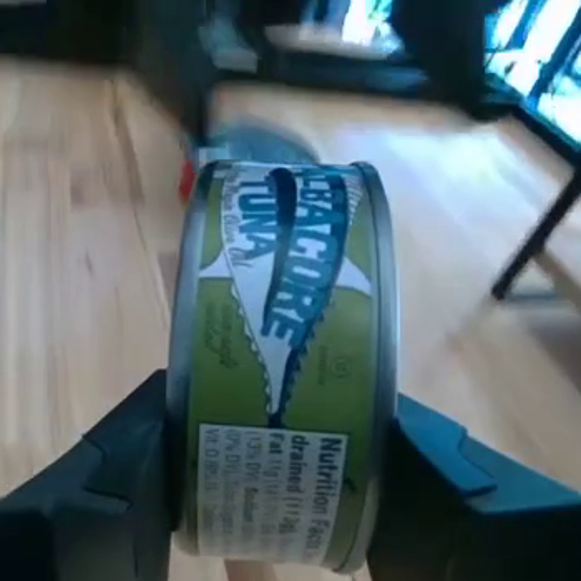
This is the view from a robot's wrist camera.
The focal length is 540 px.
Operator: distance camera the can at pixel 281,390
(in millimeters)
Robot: 80 millimeters
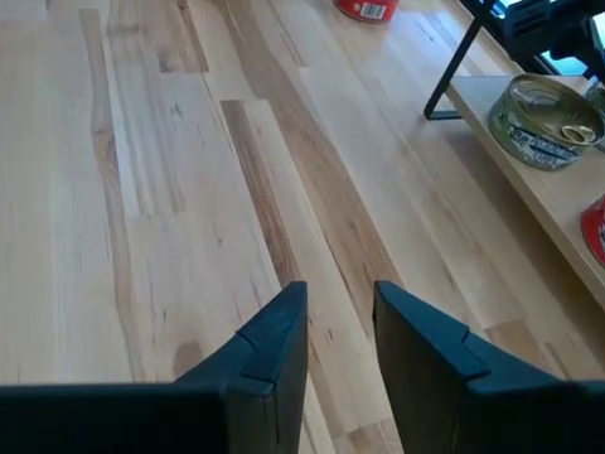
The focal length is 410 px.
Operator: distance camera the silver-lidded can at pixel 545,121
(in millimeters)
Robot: 324 millimeters
